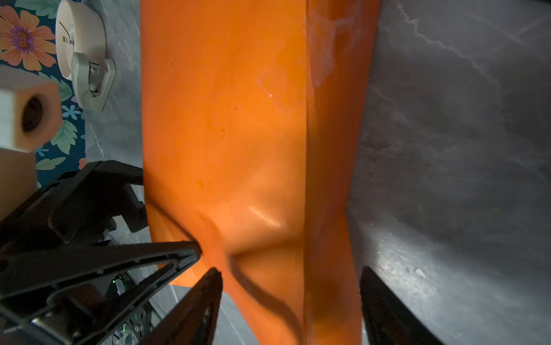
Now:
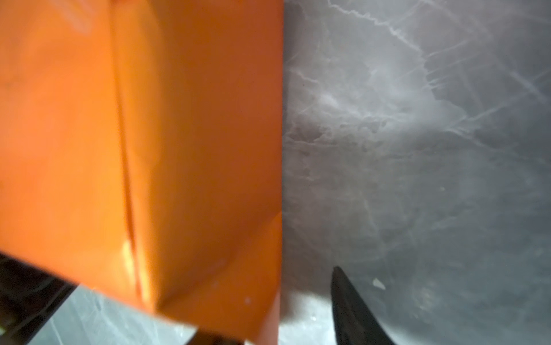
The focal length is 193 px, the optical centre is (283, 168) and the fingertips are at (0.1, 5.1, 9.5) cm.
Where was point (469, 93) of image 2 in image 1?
[543, 130]
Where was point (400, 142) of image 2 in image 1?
[463, 164]
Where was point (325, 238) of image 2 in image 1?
[378, 228]
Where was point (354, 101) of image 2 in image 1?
[425, 122]
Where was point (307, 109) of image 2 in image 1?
[380, 122]
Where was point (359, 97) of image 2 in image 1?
[431, 119]
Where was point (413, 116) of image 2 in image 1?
[481, 143]
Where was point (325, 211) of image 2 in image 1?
[383, 208]
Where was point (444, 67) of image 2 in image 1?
[522, 104]
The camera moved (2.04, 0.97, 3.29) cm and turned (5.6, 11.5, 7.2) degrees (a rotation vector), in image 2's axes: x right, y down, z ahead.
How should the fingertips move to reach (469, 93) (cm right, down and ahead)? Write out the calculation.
In image 1: (543, 130)
Lens distortion: small
Without the rotation = (543, 130) rotated by (-5.6, -11.5, -7.2) degrees = (449, 132)
Parallax in y = 132 - 93 = 39 px
Pixels from centre = 132 - 168 = -36 px
Depth = (focal length * move down - pixels from centre * move ahead) / parallax = (193 * 0.97 - (-36) * 3.29) / 39 = (187.21 - (-118.44)) / 39 = 305.65 / 39 = 7.8 cm
Right of the camera: about 7.5 cm
Down from the camera: about -2.8 cm
From the fingertips = (right, down, depth) - fingertips = (7.5, -2.8, 7.8) - (0.1, 5.1, 9.5) = (7.4, -7.9, -1.7) cm
Between the fingers? no
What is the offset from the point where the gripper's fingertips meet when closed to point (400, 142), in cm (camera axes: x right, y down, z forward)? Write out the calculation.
In image 1: (463, 164)
Lens distortion: small
Without the rotation = (463, 164) rotated by (-5.6, -11.5, -7.2) degrees = (401, 165)
Parallax in y = 165 - 142 = 23 px
Pixels from centre = 165 - 168 = -3 px
Depth = (focal length * move down - pixels from centre * move ahead) / parallax = (193 * 0.97 - (-3) * 3.29) / 23 = (187.21 - (-9.87)) / 23 = 197.08 / 23 = 8.6 cm
Right of the camera: about 5.2 cm
Down from the camera: about -1.0 cm
From the fingertips = (right, down, depth) - fingertips = (5.2, -1.0, 8.6) - (0.1, 5.1, 9.5) = (5.1, -6.1, -0.9) cm
Between the fingers? no
